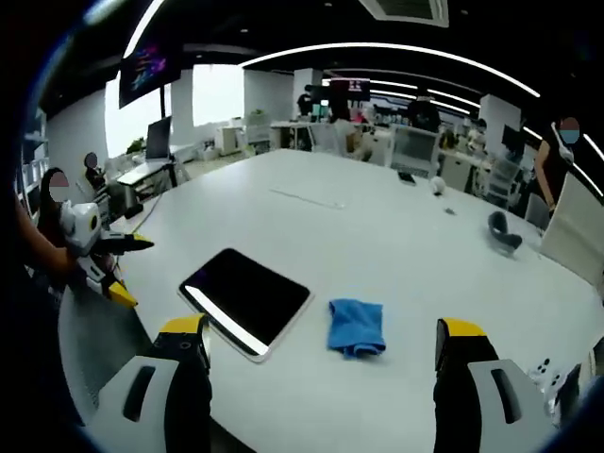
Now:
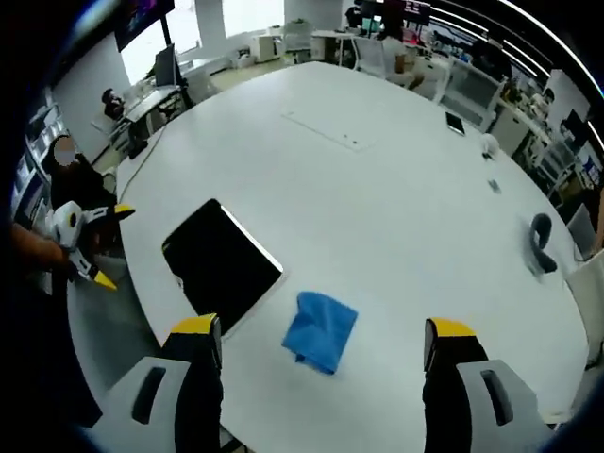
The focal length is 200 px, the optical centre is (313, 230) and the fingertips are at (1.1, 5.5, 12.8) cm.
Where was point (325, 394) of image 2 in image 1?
[380, 377]
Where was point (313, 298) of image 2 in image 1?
[344, 302]
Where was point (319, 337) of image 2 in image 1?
[360, 328]
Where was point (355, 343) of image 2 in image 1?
[389, 331]
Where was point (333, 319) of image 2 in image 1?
[367, 313]
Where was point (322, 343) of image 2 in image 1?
[365, 331]
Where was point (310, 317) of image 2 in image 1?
[346, 317]
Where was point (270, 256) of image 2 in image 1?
[295, 281]
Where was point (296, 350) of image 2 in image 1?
[344, 344]
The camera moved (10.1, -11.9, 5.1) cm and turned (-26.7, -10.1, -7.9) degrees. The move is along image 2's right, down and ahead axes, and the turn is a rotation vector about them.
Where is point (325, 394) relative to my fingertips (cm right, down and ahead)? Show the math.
Same point in image 1: (380, 377)
Lens distortion: too large to triangulate
Depth by eye ≈ 21.6 cm
Right of the camera ≈ 1.6 cm
Down from the camera ≈ 23.5 cm
Offset = (right, down, depth) − fingertips = (1.6, 23.5, 21.6) − (1.1, 5.5, 12.8) = (0.5, 18.0, 8.8) cm
Would closing now pinch that exact spot? no
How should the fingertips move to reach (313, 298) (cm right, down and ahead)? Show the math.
Same point in image 1: (344, 302)
Lens distortion: small
Without the rotation = (344, 302) rotated by (26.7, 10.1, 7.9) degrees = (375, 213)
Parallax in y = 213 − 298 = -85 px
Pixels from centre = 213 − 230 = -17 px
Depth = (focal length × move down − pixels from centre × move ahead) / parallax = (200 × (-11.9) − (-17) × 5.1) / (-85) = (-2380 − (-86.7)) / (-85) = -2293.3 / (-85) = 27.0 cm
Right of the camera ≈ 0.0 cm
Down from the camera ≈ 9.5 cm
Offset = (right, down, depth) − fingertips = (0.0, 9.5, 27.0) − (1.1, 5.5, 12.8) = (-1.1, 4.0, 14.2) cm
Would closing now pinch that exact spot? no
